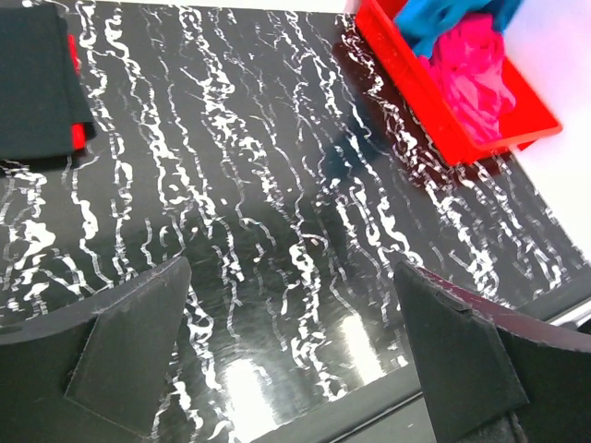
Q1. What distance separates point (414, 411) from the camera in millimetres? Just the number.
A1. 456

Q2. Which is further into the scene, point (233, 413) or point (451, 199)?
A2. point (451, 199)

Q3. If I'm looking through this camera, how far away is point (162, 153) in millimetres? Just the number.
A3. 505

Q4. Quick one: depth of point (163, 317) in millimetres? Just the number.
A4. 122

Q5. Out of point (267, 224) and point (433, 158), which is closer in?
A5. point (267, 224)

